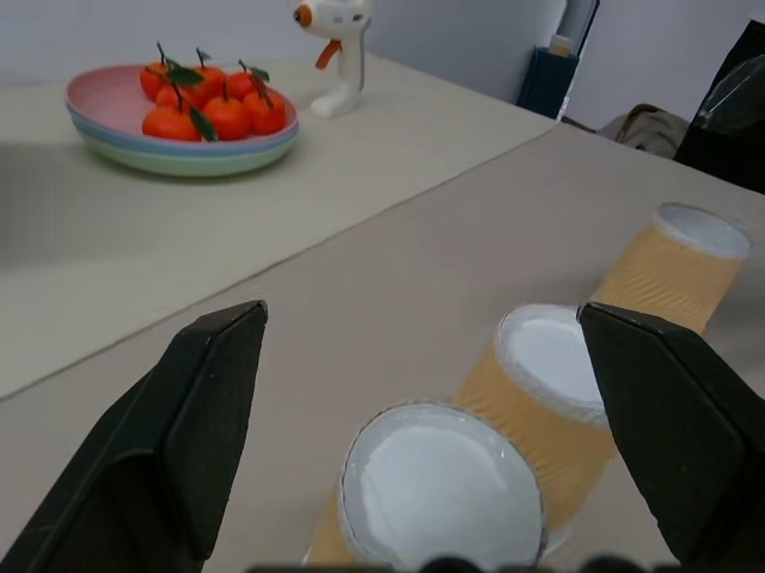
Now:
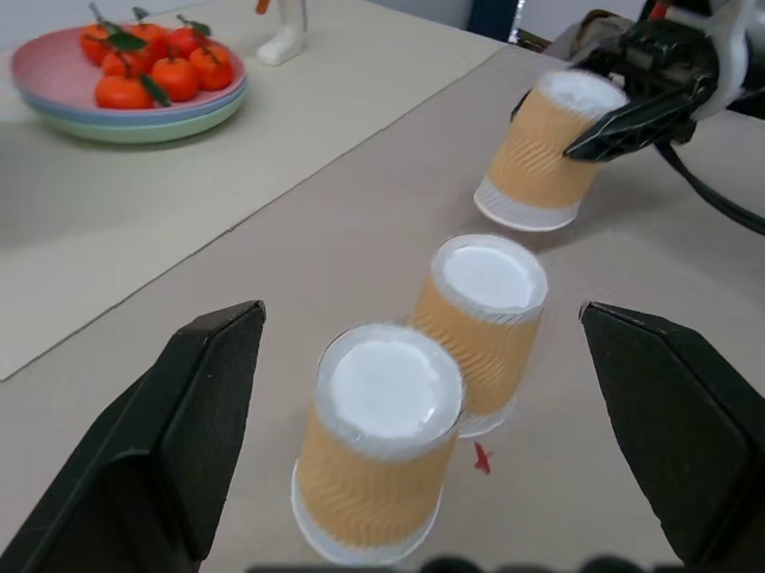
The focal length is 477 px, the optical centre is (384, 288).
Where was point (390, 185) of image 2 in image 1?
[435, 246]
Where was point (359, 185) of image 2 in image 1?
[402, 242]
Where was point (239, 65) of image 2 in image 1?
[292, 112]
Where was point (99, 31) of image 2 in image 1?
[161, 67]
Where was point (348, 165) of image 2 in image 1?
[392, 220]
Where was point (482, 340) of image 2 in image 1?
[555, 440]
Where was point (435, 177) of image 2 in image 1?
[484, 242]
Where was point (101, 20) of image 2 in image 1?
[164, 59]
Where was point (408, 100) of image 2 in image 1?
[458, 165]
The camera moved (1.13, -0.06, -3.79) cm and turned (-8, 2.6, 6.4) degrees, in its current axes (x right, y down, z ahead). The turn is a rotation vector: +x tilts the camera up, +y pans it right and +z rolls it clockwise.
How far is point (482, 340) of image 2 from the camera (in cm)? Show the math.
Same point in image 1: (555, 440)
Lens distortion: small
With the camera's turn undone = (555, 440) rotated by (8, -2.6, -6.4) degrees = (538, 350)
Parallax in x = 538 - 482 = 56 px
Pixels from centre = 538 - 384 = 154 px
Depth = (focal length × move right - pixels from centre × move ahead) / parallax = (477 × 1.13 - 154 × (-3.79)) / 56 = (539.01 - (-583.66)) / 56 = 1122.67 / 56 = 20.0 cm
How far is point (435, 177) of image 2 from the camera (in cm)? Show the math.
Same point in image 1: (484, 242)
Lens distortion: small
With the camera's turn undone = (484, 242) rotated by (8, -2.6, -6.4) degrees = (454, 164)
Parallax in x = 454 - 435 = 19 px
Pixels from centre = 454 - 384 = 70 px
Depth = (focal length × move right - pixels from centre × move ahead) / parallax = (477 × 1.13 - 70 × (-3.79)) / 19 = (539.01 - (-265.3)) / 19 = 804.31 / 19 = 42.3 cm
